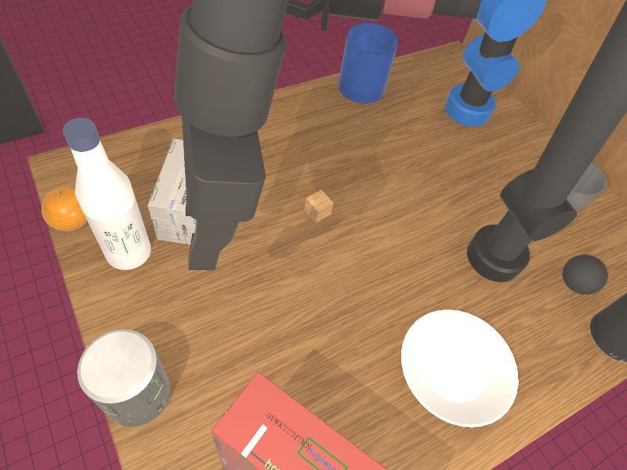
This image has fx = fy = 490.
Guess how far the ball at column 585, row 274 is from the lens.
Approx. 67.0 centimetres

what is distance of the can at column 125, row 377 to the camera
Approx. 47.1 centimetres

Is the spot at column 460, row 13 further back in the scene than the spot at column 481, row 351?
No

Compute the depth of the cube at column 318, row 206 in camera coordinates.
Approx. 71.0 centimetres

What's the z-distance of the spot at column 500, row 225 from the camera?
Approx. 65.9 centimetres

In this picture, how far from the camera is the plate at column 459, row 368?
Approx. 62.4 centimetres

